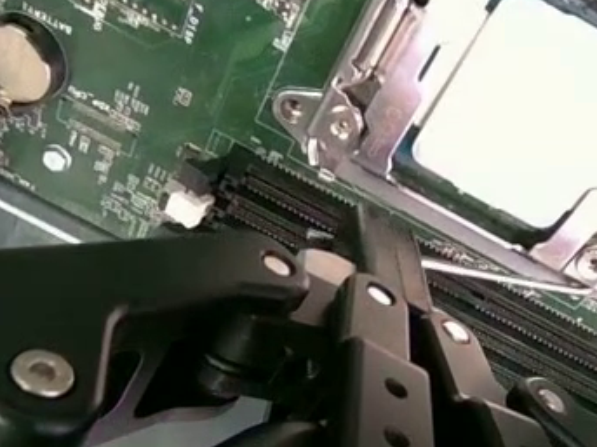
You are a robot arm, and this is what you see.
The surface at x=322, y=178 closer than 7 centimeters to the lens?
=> No
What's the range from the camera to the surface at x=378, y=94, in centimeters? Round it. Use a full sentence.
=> Relative to the camera, the surface at x=378, y=94 sits at a depth of 16 centimeters.
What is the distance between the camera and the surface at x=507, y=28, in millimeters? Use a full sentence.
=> From where the picture was taken, the surface at x=507, y=28 is about 141 millimeters away.
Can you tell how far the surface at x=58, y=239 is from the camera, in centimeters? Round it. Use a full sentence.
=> The surface at x=58, y=239 is at a depth of 20 centimeters.
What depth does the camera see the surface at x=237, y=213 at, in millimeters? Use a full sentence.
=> The surface at x=237, y=213 appears at a camera distance of 183 millimeters.
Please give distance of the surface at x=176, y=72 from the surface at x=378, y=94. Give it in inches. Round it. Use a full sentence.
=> The 3D distance between the surface at x=176, y=72 and the surface at x=378, y=94 comes to 2 inches.
